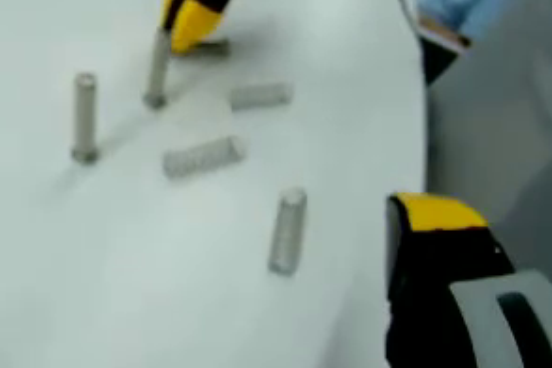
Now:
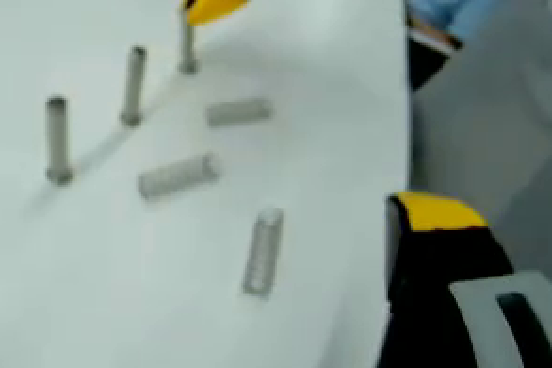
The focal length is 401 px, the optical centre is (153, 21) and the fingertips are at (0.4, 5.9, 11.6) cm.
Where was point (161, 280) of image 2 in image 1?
[186, 259]
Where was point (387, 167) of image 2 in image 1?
[407, 149]
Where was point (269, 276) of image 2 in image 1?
[294, 255]
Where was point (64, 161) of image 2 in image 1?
[91, 140]
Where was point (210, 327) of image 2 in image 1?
[235, 306]
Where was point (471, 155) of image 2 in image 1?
[483, 148]
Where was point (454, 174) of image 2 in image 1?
[466, 168]
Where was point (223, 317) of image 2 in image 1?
[245, 299]
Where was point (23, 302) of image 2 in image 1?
[44, 284]
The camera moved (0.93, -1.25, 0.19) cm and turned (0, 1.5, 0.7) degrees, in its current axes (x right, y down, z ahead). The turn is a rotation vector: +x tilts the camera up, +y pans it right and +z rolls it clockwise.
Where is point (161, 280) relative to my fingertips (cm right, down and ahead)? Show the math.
Match in image 1: (186, 259)
Lens distortion: too large to triangulate
Depth ≈ 17.1 cm
Right of the camera ≈ 0.4 cm
Down from the camera ≈ 13.0 cm
Offset = (right, down, depth) - fingertips = (0.4, 13.0, 17.1) - (0.4, 5.9, 11.6) = (0.0, 7.1, 5.5) cm
Between the fingers? no
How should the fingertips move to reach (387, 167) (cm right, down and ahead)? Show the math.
Match in image 1: (407, 149)
Lens distortion: too large to triangulate
Depth ≈ 25.5 cm
Right of the camera ≈ 17.9 cm
Down from the camera ≈ 11.1 cm
Offset = (right, down, depth) - fingertips = (17.9, 11.1, 25.5) - (0.4, 5.9, 11.6) = (17.5, 5.2, 13.9) cm
Between the fingers? no
